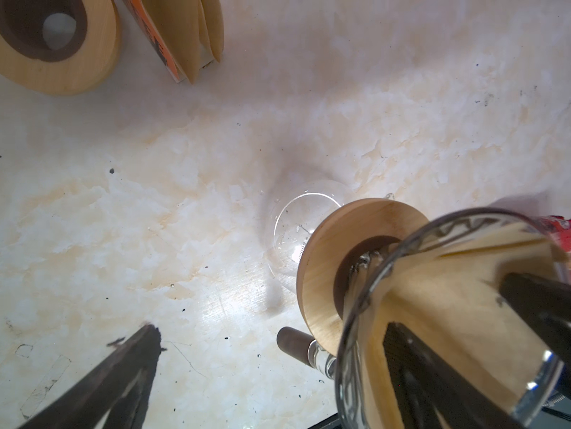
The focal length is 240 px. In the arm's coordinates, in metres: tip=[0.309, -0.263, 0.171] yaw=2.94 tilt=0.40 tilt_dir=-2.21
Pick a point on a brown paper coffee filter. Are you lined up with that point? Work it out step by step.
Brown paper coffee filter: pixel (443, 297)
Where the gripper would land: (240, 239)
Gap right in the picture ~ 0.094 m
Gap up in the picture ~ 0.003 m
Picture right, in the arm's axes = (cos(yaw), sin(yaw)) = (cos(2.94), sin(2.94)) = (-0.980, 0.200)
Picture up, in the arm's axes = (-sin(yaw), cos(yaw)) = (-0.200, -0.980)
Move = gap right * picture right + gap up * picture up = 0.094 * (-0.980, 0.200) + 0.003 * (-0.200, -0.980) = (-0.093, 0.016) m
Target = tip + move = (0.309, -0.263) + (-0.093, 0.016) = (0.216, -0.247) m
Distance to move = sqrt((-0.093)**2 + 0.016**2) = 0.094 m
Lined up (within 0.02 m)? 0.094 >= 0.02, so no
